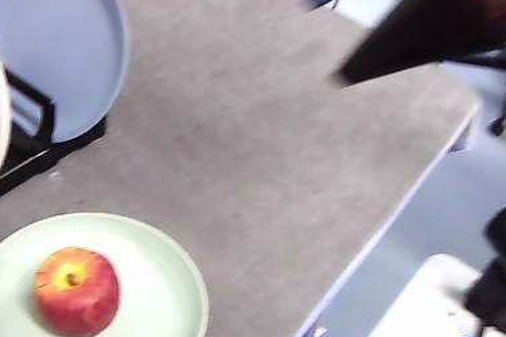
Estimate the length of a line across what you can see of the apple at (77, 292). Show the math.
Physical span ≈ 6.7 cm
Opposite edges: (33, 292), (118, 292)
Span in the image = 118 − 33 = 85 px
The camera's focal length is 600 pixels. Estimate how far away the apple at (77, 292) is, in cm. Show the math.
Distance from the camera = focal length × physical span / span in the image = 600 × 6.7 / 85 = 47.3 cm
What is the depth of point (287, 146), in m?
0.746
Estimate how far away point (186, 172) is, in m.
0.681
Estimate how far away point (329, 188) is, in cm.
71.1
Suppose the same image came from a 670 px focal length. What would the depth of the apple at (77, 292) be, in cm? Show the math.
Distance from the camera = focal length × physical span / span in the image = 670 × 6.7 / 85 = 52.8 cm
